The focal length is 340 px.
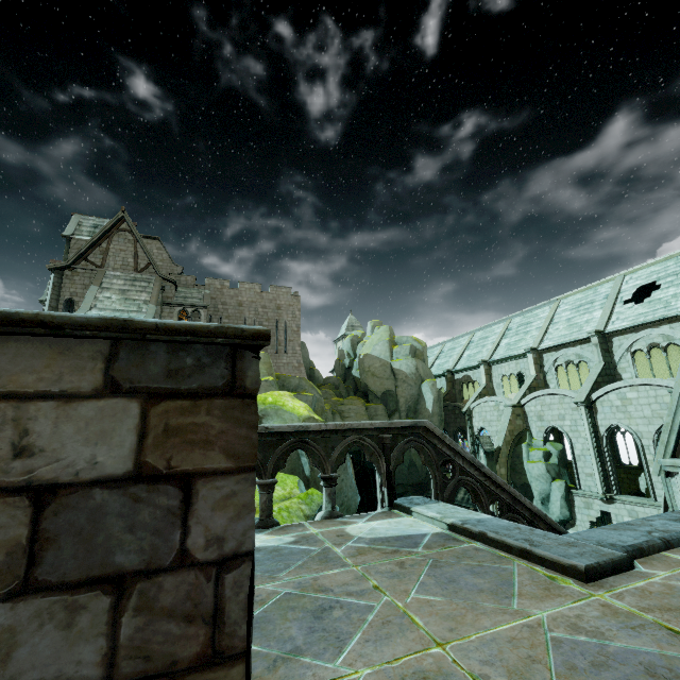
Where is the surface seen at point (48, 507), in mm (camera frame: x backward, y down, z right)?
(-1174, 578, -1007)

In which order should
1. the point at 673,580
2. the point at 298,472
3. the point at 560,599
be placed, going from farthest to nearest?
1. the point at 298,472
2. the point at 673,580
3. the point at 560,599

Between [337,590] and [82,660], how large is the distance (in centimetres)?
181

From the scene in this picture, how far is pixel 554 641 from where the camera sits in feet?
6.03

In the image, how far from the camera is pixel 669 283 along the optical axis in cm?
2502

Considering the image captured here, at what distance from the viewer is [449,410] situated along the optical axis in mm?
37531

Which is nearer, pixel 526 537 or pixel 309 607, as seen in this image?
pixel 309 607

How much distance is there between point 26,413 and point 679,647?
3204 millimetres

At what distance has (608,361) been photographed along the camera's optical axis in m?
25.9

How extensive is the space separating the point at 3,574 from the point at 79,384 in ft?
2.05

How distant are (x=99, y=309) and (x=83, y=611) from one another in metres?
29.3

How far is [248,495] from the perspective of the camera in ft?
4.70

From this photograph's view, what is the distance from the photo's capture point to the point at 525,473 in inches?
1056

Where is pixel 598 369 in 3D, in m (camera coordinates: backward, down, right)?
(-25.33, 2.18, 19.27)

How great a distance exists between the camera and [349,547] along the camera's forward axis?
3.41 m

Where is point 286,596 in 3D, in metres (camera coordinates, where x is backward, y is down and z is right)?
(-2.45, 1.85, -0.39)

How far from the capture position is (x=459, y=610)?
2.18 m

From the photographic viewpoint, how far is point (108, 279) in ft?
90.0

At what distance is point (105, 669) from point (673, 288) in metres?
34.3

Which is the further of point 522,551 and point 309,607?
point 522,551

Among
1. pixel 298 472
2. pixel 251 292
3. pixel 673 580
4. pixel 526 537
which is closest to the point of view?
pixel 673 580

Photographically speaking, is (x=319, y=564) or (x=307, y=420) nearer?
(x=319, y=564)

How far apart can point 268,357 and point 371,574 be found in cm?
2186
